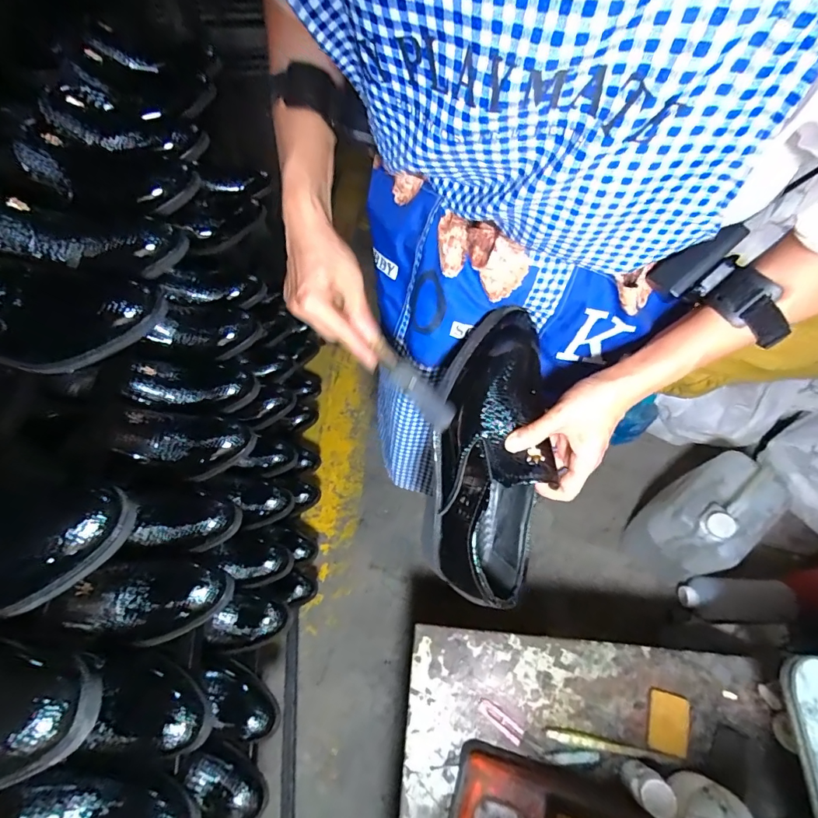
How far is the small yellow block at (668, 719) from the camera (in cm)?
61.0
